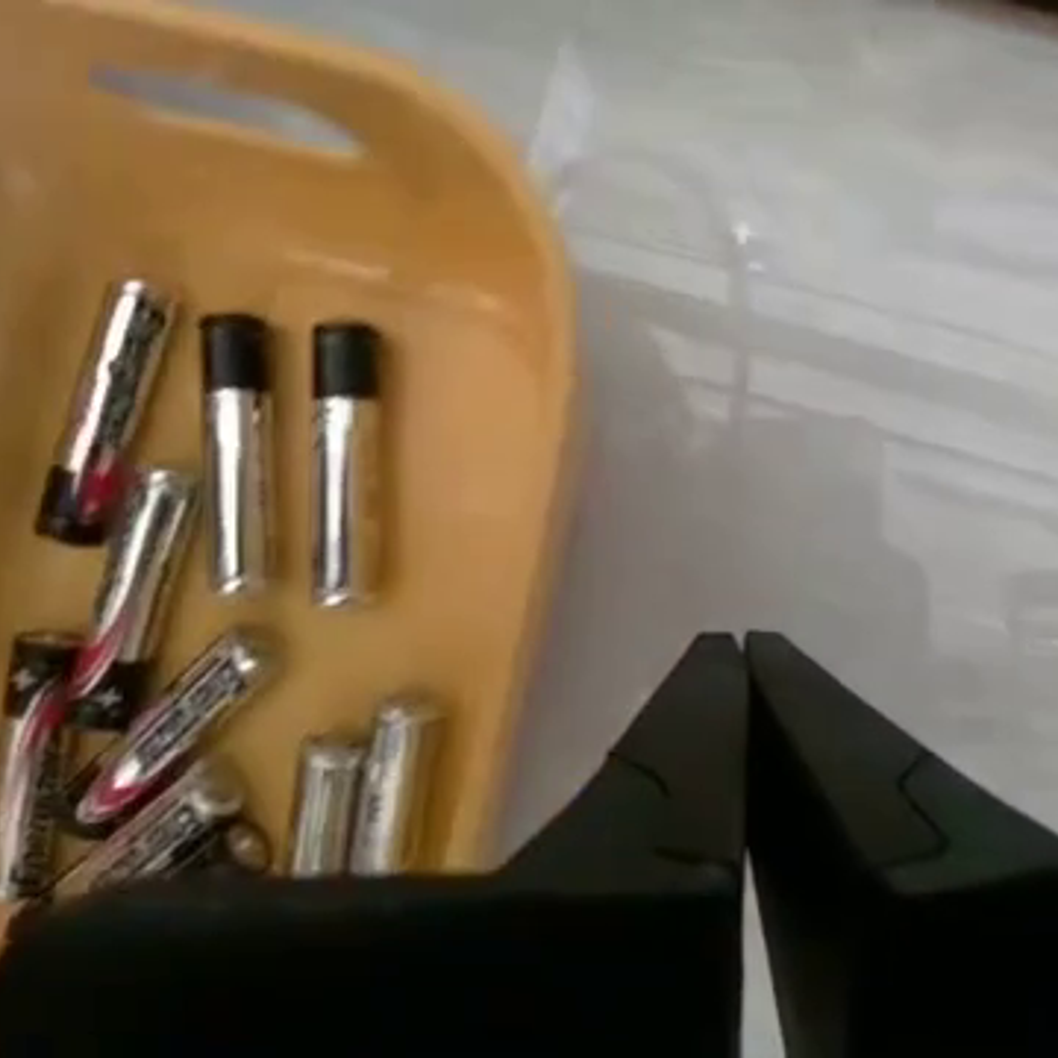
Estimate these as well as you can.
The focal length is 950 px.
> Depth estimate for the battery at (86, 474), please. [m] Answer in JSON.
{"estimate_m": 0.142}
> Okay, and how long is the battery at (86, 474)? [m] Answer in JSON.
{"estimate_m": 0.041}
